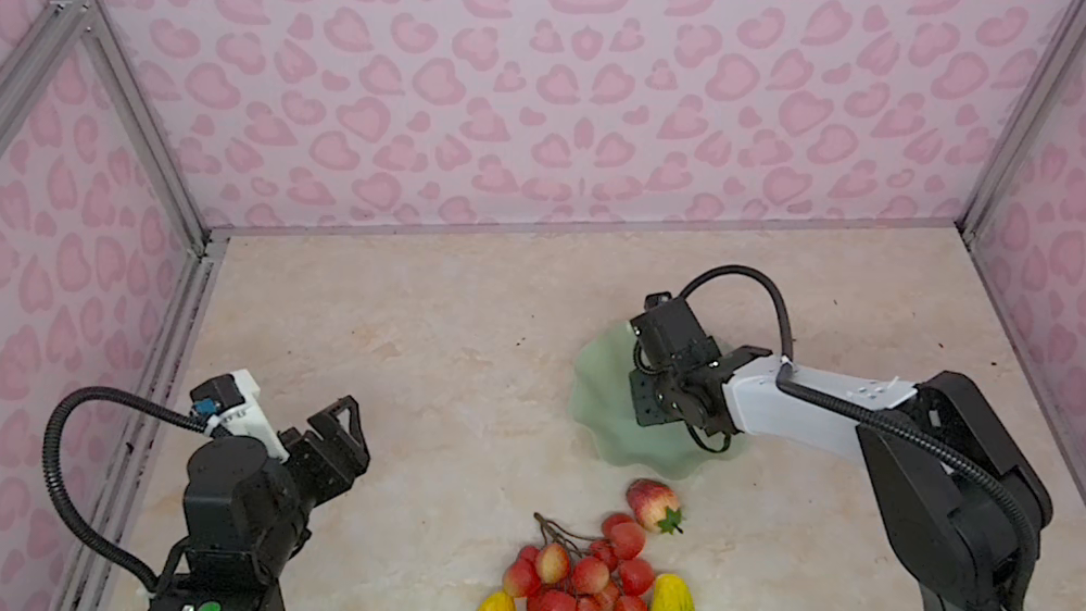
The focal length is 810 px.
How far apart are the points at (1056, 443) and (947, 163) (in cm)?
41.7
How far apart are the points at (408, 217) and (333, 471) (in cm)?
62.5
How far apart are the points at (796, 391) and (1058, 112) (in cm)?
70.9
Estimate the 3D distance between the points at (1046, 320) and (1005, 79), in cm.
33.0
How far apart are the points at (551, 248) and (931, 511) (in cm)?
75.8
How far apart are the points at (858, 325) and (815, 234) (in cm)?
17.7
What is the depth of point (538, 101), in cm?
110.2
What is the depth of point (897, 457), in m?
0.537
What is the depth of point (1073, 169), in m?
1.060
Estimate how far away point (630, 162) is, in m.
1.179
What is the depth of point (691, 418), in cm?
77.0
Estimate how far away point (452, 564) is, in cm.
90.3
